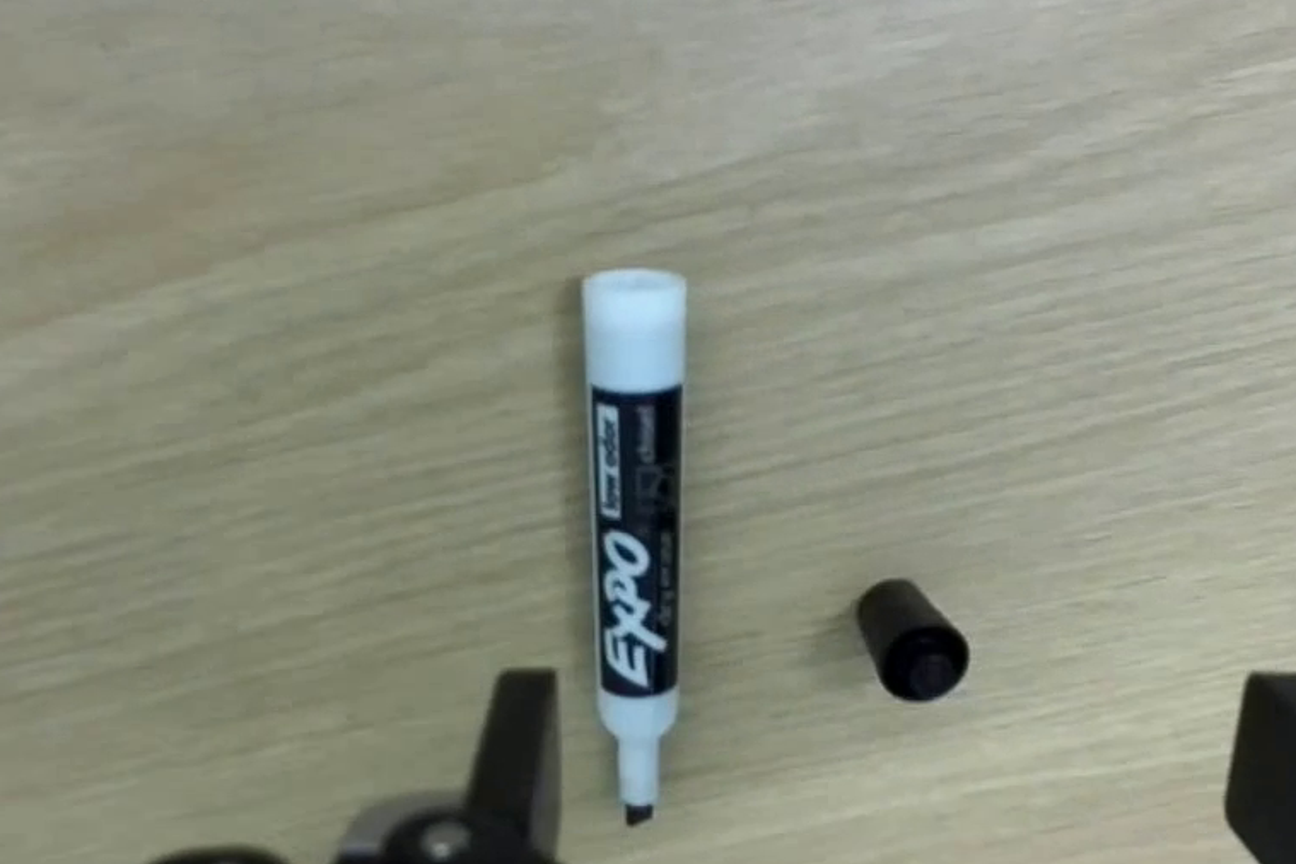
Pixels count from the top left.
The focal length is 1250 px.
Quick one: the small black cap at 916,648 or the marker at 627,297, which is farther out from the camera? The small black cap.
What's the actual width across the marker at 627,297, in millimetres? 16 millimetres.
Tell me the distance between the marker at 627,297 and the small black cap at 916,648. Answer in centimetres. 9.0 centimetres.
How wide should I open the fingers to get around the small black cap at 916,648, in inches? 0.7 inches.
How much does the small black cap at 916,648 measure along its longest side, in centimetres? 2.7 centimetres.
